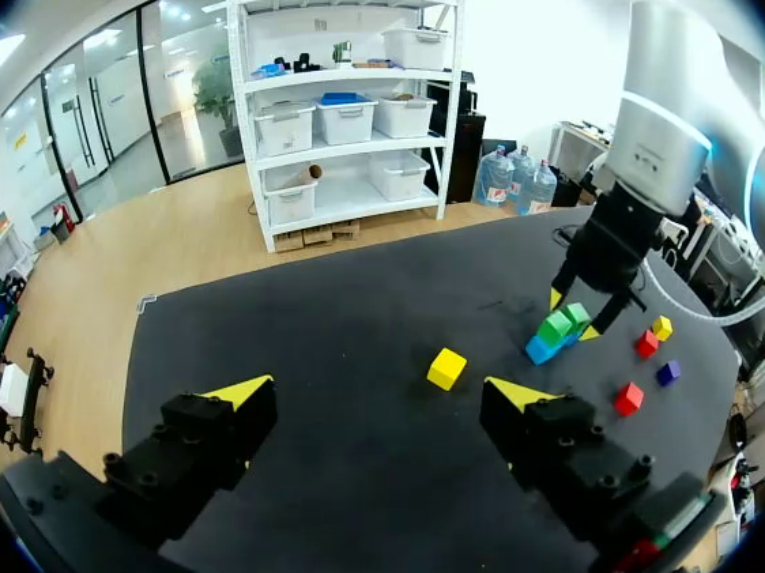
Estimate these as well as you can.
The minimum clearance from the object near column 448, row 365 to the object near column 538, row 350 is 9.9 cm.
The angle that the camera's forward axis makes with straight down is 44 degrees.
